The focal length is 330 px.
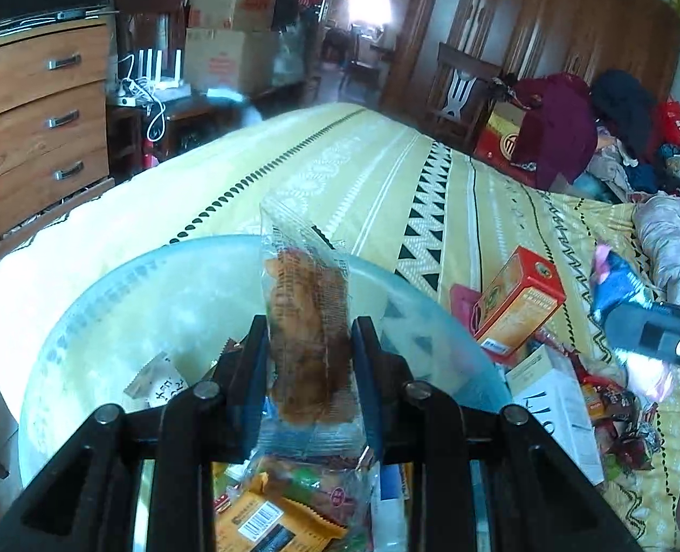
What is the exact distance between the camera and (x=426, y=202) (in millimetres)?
746

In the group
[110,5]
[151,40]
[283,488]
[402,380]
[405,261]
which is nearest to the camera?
[402,380]

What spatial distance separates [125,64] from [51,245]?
1.119 metres

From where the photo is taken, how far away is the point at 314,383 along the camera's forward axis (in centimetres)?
10.6

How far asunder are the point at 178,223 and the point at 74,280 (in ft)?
0.594

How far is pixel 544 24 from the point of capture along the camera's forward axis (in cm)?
127.1

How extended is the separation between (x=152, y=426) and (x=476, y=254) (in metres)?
0.682

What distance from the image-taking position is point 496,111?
1458mm

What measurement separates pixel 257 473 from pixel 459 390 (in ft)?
0.624

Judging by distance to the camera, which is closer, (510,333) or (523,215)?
(510,333)

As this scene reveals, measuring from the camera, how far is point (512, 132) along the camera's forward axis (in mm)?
1448

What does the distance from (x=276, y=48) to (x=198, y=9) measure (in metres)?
0.515

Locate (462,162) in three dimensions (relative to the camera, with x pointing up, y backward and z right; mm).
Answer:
(406, -1107, 457)

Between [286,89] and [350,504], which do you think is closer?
[350,504]

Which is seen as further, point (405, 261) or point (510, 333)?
point (405, 261)

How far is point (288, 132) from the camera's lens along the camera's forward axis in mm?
799

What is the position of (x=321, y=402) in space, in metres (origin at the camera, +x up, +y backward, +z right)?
(-0.043, -0.107, -0.006)

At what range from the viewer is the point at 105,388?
0.230 metres

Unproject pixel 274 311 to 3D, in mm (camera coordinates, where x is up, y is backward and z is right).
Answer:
(-12, -109, -22)

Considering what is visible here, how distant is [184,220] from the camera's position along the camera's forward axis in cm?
44.5

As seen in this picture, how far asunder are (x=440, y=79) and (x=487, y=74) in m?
0.300

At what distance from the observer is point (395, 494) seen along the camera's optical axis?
222 mm

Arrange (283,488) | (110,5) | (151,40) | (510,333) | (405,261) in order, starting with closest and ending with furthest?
(283,488)
(510,333)
(405,261)
(110,5)
(151,40)
